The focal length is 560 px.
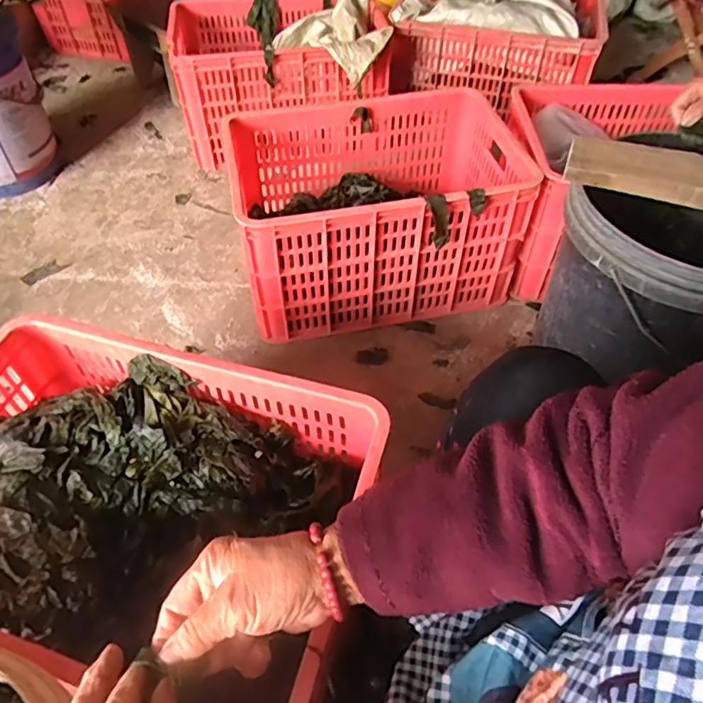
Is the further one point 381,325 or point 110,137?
point 110,137

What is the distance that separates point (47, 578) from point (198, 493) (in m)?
0.180

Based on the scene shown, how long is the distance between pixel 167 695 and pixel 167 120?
1837 mm

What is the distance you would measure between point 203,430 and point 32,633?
11.02 inches

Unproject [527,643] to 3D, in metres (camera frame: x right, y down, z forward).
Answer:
(0.109, 0.181, 0.349)

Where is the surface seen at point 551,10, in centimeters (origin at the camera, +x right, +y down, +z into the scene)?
(60.6, -103.3, 169.8)

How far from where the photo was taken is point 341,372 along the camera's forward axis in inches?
42.73

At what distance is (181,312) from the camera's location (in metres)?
1.208

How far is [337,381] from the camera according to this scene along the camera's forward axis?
107.8 cm

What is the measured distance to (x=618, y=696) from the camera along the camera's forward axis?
151 mm

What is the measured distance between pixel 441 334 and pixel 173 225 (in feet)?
2.437

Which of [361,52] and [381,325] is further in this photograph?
[361,52]

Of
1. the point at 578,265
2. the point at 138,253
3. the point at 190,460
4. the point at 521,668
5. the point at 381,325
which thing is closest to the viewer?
the point at 521,668

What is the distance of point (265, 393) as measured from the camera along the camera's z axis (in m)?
0.707

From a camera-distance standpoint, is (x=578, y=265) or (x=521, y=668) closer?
(x=521, y=668)

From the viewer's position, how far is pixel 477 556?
33.2 centimetres

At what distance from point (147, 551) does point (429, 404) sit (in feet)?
1.921

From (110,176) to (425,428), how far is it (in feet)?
3.854

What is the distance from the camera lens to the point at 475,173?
1.299 meters

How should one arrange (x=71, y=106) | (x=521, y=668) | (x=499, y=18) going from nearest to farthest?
(x=521, y=668) → (x=499, y=18) → (x=71, y=106)

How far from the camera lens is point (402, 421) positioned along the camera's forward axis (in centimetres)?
103.1

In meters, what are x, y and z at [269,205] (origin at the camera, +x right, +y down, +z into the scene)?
(-0.194, -0.345, 1.328)

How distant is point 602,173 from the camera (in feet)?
2.511
